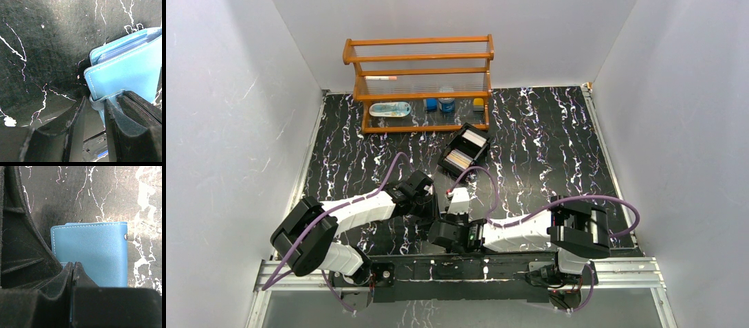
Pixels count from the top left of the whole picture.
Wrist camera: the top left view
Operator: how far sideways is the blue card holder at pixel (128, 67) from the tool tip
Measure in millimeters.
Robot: right: 30 mm
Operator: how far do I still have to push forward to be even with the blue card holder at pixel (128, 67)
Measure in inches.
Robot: 0.4 in
